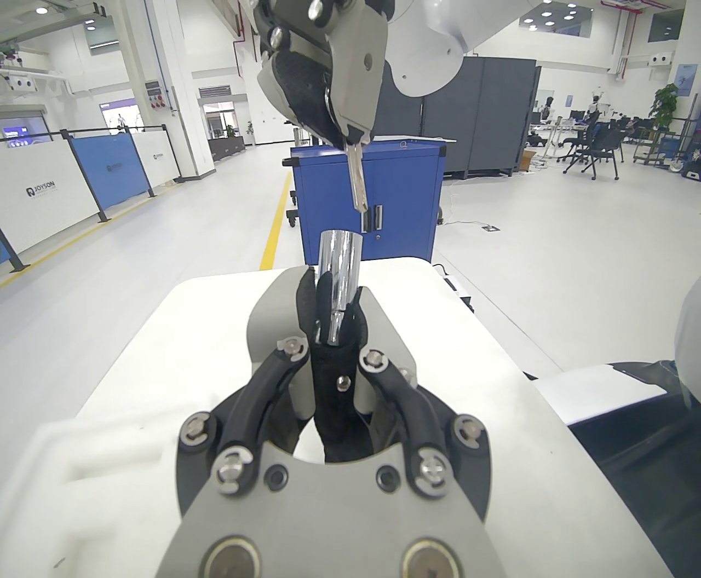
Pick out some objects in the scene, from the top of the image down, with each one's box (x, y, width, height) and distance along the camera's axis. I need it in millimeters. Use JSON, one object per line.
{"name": "dark gray partition", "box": [375, 57, 164, 120], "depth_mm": 3535}
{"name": "black office chair", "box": [556, 111, 44, 52], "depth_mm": 4072}
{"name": "black office chair", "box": [563, 125, 64, 55], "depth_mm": 3805}
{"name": "white barrier panel", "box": [133, 130, 47, 57], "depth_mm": 4583}
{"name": "blue barrier panel", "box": [71, 133, 78, 76], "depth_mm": 3710}
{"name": "blue metal cabinet", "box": [283, 140, 162, 124], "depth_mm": 1081}

